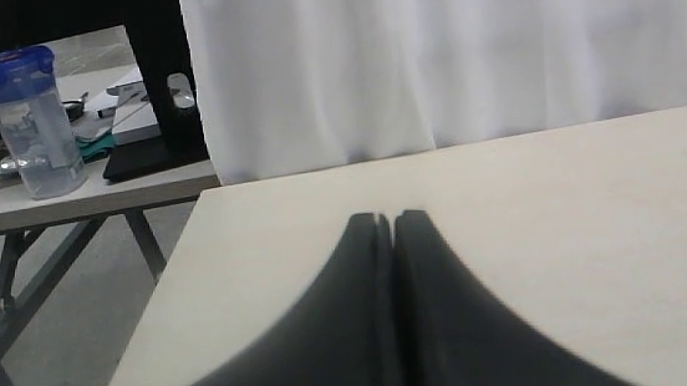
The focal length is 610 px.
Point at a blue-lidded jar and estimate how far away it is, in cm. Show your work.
Position in the image: (35, 125)
Opposite edges: (13, 51), (53, 197)
Size in the image = √((53 - 13)² + (197 - 51)²) = 151 px
Physical size ≈ 18.8 cm
Distance from the camera = focal length × physical size / size in the image = 610 × 18.8 / 151 = 75.9 cm
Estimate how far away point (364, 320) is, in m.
0.077
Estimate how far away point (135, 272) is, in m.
1.650
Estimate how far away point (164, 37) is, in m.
0.775
